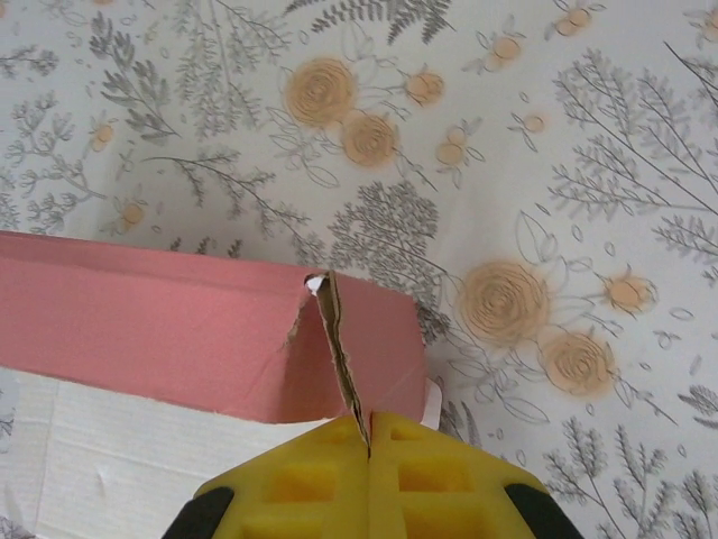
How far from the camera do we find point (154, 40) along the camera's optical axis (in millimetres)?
269

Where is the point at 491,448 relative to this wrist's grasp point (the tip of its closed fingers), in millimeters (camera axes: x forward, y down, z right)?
(104, 45, 57)

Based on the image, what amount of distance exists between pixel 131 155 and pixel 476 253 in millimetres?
209

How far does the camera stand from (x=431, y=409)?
19.5cm

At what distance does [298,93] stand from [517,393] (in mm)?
192

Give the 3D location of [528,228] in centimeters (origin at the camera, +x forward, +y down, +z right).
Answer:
(20.6, -1.9, 7.9)

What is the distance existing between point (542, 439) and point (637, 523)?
48mm

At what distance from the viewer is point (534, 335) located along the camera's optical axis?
199 mm

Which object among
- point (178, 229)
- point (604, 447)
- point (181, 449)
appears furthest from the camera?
point (178, 229)

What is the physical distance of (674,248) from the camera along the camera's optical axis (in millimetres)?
192

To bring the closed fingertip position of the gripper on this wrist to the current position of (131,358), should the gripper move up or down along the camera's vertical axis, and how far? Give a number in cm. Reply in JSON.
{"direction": "up", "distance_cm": 1.9}

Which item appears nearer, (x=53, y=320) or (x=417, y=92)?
(x=53, y=320)

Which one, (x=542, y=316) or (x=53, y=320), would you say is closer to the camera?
(x=53, y=320)

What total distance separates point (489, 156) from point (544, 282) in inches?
2.61

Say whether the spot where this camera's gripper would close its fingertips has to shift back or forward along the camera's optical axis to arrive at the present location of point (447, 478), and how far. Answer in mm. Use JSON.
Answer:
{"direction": "back", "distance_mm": 21}

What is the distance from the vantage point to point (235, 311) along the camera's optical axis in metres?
0.077

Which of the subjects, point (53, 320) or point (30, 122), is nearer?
point (53, 320)

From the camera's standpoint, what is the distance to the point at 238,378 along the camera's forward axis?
0.074 m

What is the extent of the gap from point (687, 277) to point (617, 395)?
0.060 m

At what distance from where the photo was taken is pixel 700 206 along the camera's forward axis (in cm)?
19.2

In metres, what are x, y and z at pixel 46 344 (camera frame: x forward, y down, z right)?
(0.084, 0.014, -0.061)

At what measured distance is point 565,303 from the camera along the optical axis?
198mm

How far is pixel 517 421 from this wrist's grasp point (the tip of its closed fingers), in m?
0.128

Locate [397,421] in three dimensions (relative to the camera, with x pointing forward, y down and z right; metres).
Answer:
(0.086, 0.030, 0.007)

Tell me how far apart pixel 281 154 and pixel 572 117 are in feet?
0.489

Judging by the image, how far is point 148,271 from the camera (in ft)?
0.274

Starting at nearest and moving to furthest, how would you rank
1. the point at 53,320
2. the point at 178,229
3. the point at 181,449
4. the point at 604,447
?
1. the point at 53,320
2. the point at 604,447
3. the point at 181,449
4. the point at 178,229
